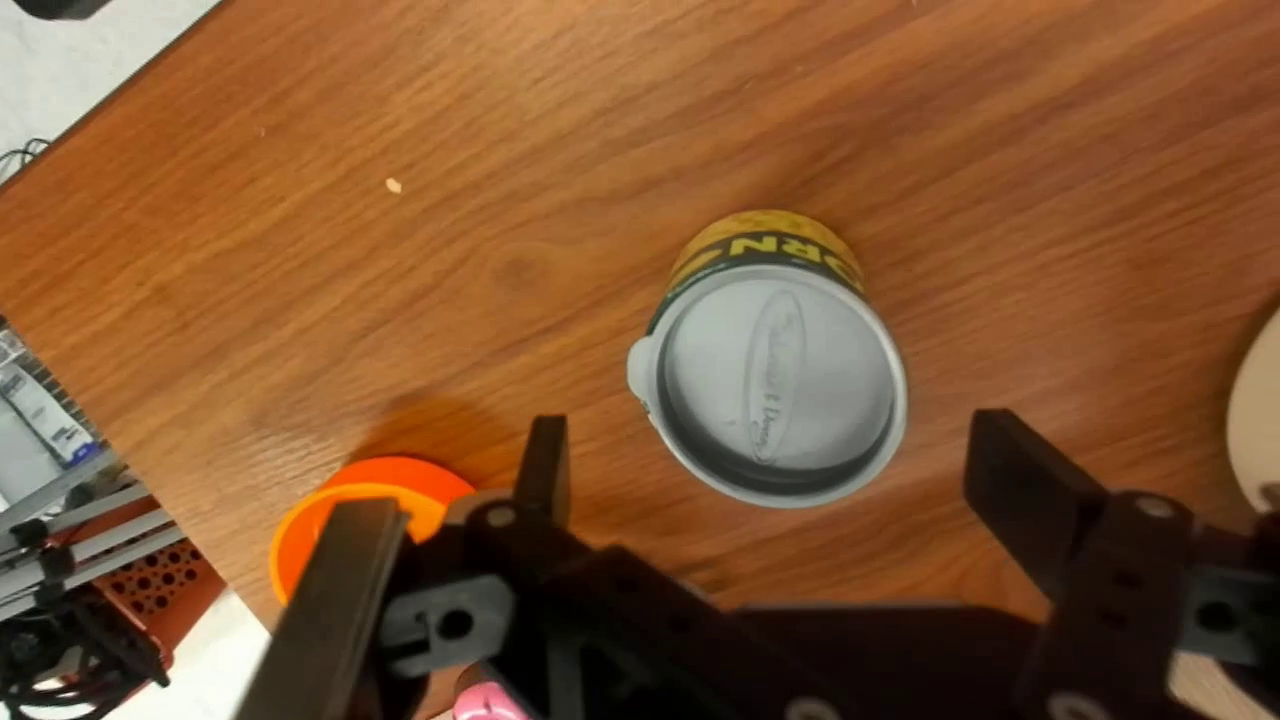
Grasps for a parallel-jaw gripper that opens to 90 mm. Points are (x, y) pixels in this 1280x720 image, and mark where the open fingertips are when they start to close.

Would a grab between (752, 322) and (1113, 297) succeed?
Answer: No

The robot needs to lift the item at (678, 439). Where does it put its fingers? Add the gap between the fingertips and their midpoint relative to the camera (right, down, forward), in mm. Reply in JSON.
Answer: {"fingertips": [[606, 332], [929, 359]], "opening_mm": 90, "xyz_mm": [35, -4, 206]}

